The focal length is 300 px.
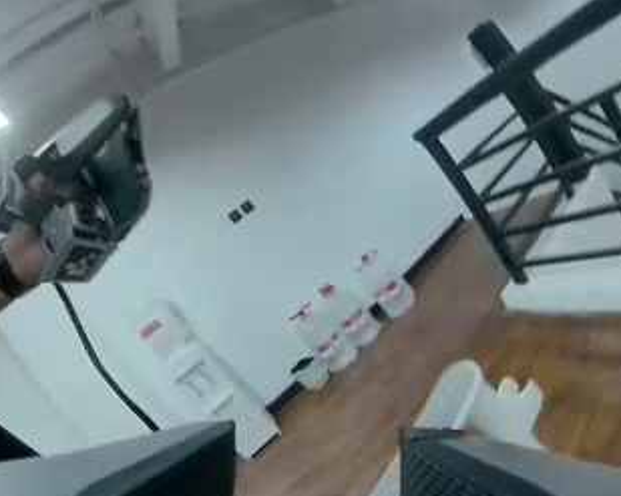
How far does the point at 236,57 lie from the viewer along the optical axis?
245.6 cm

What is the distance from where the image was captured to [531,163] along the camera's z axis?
9.732 feet

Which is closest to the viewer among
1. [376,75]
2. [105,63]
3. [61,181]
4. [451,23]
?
[61,181]

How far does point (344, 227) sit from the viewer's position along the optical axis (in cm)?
249.7

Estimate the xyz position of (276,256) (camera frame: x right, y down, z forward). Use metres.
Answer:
(-0.263, 0.060, 2.327)

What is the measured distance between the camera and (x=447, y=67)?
10.087 feet

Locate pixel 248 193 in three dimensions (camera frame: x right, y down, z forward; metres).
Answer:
(-0.483, -0.426, 2.343)

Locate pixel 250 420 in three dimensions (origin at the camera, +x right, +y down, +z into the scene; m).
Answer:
(-0.410, 1.149, 1.814)

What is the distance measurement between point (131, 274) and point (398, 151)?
247.0cm

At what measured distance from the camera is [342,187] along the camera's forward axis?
2538 millimetres

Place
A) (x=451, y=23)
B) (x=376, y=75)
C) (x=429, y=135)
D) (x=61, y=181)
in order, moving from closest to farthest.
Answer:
1. (x=61, y=181)
2. (x=429, y=135)
3. (x=376, y=75)
4. (x=451, y=23)

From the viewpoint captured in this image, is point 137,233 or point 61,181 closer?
point 61,181

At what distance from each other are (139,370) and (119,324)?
361 mm

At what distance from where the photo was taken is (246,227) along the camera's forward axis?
2.303m

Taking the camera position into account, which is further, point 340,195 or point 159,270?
point 340,195

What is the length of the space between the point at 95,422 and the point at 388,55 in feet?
13.581

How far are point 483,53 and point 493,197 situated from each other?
3.802ft

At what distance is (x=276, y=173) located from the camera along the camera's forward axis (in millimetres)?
2417

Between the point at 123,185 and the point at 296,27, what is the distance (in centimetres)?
317.4

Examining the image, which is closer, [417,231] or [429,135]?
[429,135]

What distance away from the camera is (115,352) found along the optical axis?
1.871 metres

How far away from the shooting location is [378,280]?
216.6cm

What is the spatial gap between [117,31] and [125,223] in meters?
2.561
